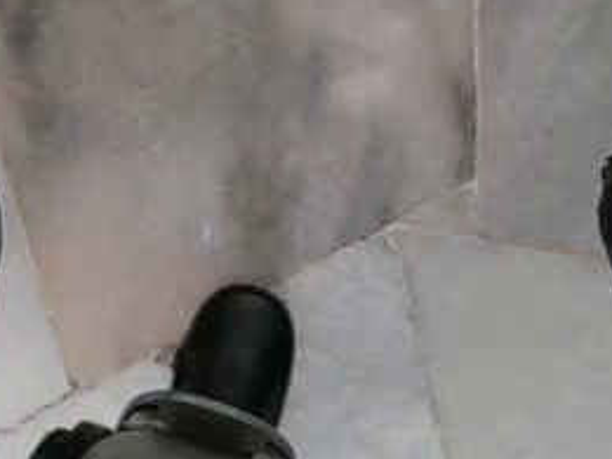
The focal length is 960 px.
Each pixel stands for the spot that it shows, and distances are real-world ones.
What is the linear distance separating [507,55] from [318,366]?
0.24 m

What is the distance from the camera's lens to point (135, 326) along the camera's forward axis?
642mm

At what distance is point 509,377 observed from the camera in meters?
0.65

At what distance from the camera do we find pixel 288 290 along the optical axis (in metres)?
0.64

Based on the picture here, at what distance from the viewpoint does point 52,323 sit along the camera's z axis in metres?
0.64

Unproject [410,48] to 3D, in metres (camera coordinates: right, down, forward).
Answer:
(0.068, -0.120, 0.635)

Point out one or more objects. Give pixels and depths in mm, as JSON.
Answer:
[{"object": "pale marble floor", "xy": [205, 8], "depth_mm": 626}]

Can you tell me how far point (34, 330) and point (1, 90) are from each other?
0.544 feet

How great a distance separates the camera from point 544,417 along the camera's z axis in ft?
2.15

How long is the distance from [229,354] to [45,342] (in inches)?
5.20

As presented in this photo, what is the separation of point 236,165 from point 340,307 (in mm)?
115

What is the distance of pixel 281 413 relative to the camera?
2.086 feet

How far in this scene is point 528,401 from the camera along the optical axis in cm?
65.5

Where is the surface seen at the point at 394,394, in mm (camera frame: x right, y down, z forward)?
(55, 105, 652)

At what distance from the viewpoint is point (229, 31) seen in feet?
2.06
